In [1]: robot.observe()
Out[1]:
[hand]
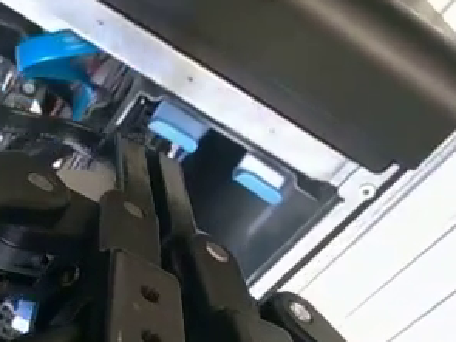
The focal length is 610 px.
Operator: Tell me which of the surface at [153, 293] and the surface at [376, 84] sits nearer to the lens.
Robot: The surface at [153, 293]
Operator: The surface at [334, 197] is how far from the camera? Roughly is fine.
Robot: 19 cm
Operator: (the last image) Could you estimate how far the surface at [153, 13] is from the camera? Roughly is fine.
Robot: 16 cm
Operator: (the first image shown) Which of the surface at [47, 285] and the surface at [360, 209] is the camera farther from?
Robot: The surface at [360, 209]
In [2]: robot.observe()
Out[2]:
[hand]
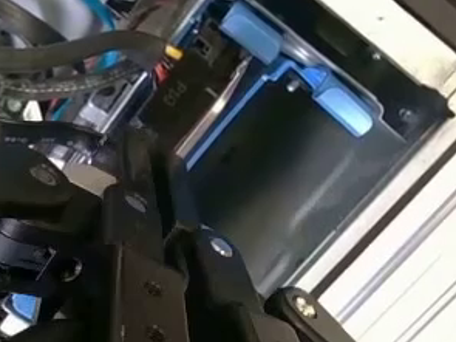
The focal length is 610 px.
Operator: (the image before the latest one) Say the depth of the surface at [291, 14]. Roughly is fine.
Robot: 16 cm
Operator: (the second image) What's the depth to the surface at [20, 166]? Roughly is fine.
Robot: 10 cm
